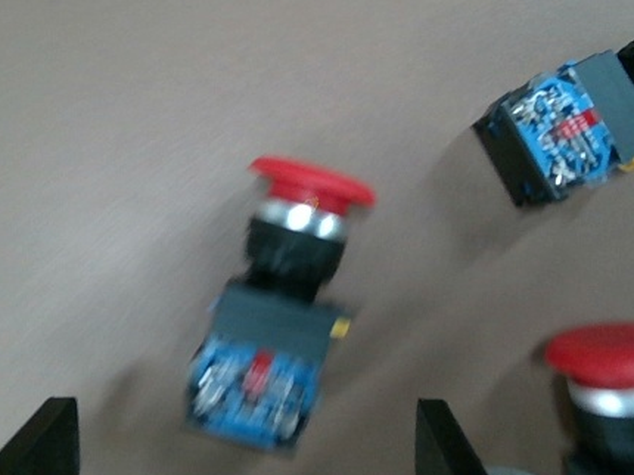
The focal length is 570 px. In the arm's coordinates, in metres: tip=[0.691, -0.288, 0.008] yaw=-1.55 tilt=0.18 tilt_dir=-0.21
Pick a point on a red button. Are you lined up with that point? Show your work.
Red button: at (615, 354)
Going straight down, the gripper lands at: (248, 411)
Offset right in the picture ≈ 0.109 m
Offset up in the picture ≈ 0.014 m
Picture right, in the arm's axes = (cos(yaw), sin(yaw)) = (cos(-1.55), sin(-1.55)) = (0.021, -1.000)
Picture up, in the arm's axes = (-sin(yaw), cos(yaw)) = (1.000, 0.021)
Move = offset right · picture right + offset up · picture up = 0.109 · (0.021, -1.000) + 0.014 · (1.000, 0.021) = (0.016, -0.109) m
Goal = tip + move = (0.691, -0.288) + (0.016, -0.109) = (0.707, -0.397) m
Length of the move = √(0.016² + (-0.109)²) = 0.110 m
Lined up (within 0.02 m)? 0.110 ≥ 0.02, so no
